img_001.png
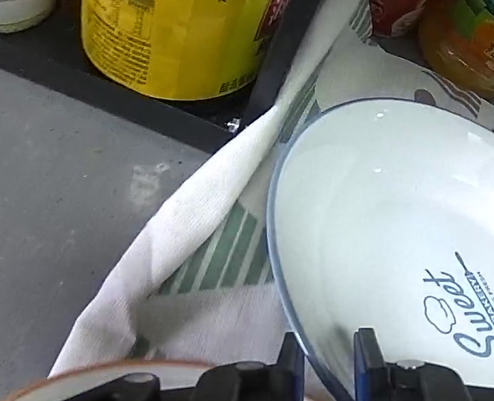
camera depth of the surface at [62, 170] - 22.9 cm
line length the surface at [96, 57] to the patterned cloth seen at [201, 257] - 10.3 cm
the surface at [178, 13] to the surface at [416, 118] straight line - 12.0 cm
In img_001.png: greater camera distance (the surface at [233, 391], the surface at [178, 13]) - the surface at [178, 13]
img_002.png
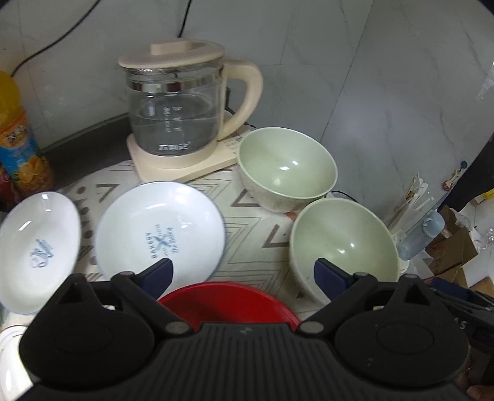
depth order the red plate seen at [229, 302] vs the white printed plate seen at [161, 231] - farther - the white printed plate
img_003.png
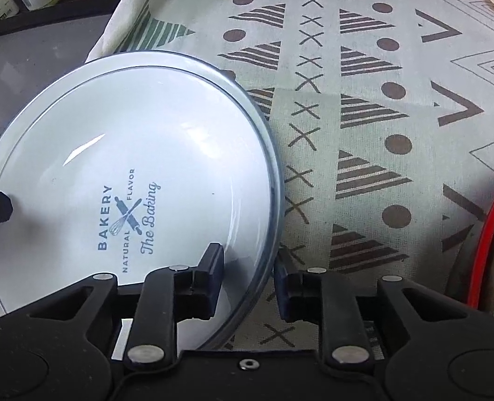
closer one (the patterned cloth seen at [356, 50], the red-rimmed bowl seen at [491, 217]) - the red-rimmed bowl
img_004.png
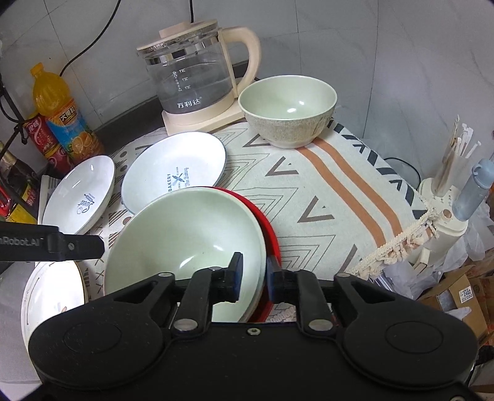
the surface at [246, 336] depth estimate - 5.3 cm
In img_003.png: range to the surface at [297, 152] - 21.0 cm
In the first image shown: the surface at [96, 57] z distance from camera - 22.1 cm
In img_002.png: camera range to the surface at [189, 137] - 30.6 cm
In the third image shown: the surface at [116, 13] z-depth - 24.3 cm
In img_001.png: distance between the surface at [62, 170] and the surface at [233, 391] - 16.9 cm
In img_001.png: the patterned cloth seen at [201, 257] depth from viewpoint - 22.0 cm
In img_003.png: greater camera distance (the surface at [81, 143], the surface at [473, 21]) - the surface at [473, 21]
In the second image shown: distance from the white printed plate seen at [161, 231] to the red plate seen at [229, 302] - 14.9 cm
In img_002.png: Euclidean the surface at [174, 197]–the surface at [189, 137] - 8.8 cm
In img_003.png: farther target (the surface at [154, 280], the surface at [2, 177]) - the surface at [2, 177]
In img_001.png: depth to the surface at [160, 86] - 21.6 cm
